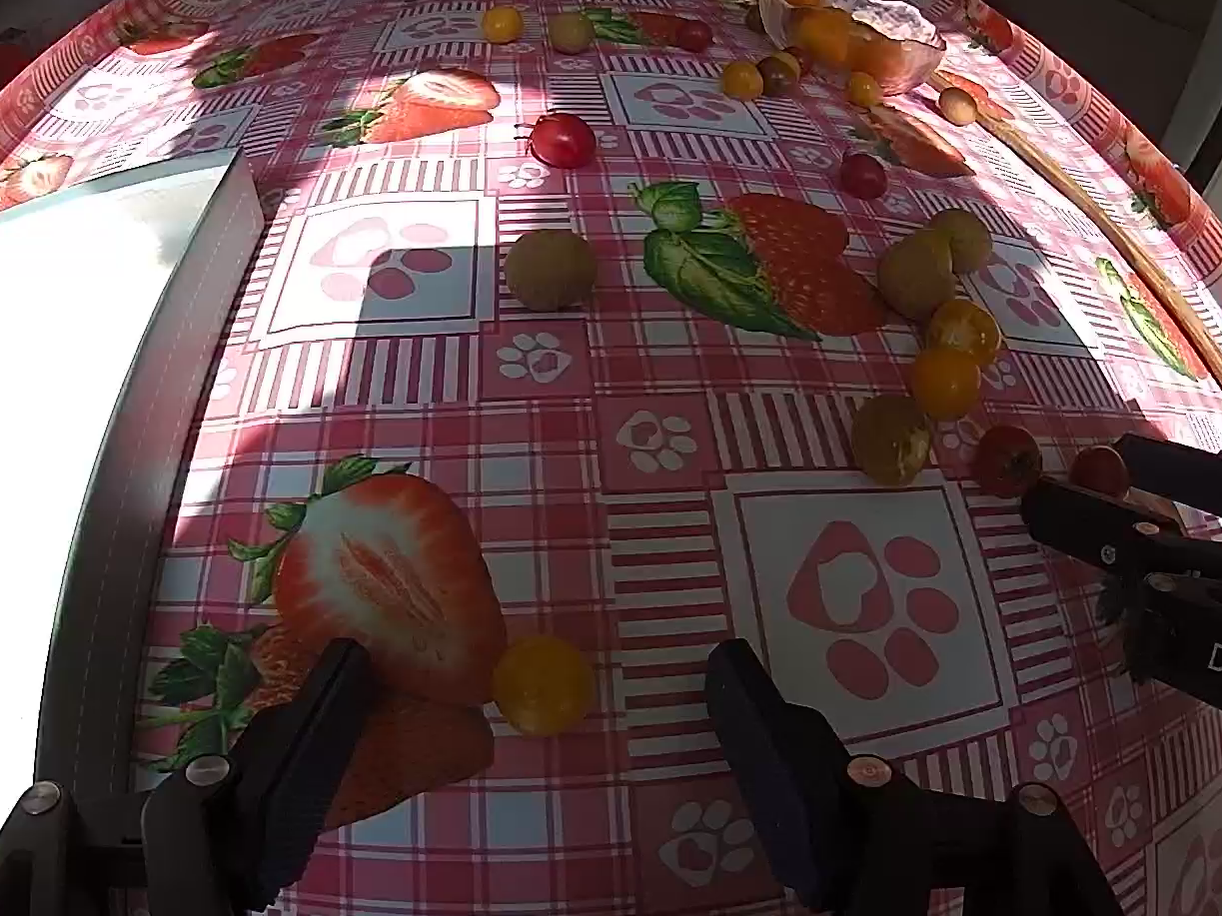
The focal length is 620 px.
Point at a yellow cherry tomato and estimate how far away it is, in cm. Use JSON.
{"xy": [545, 686], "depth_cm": 10.8}
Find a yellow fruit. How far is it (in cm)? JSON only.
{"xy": [944, 380], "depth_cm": 14.1}
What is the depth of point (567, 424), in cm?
15.1
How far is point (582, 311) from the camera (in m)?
0.171
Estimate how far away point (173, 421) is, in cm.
14.0
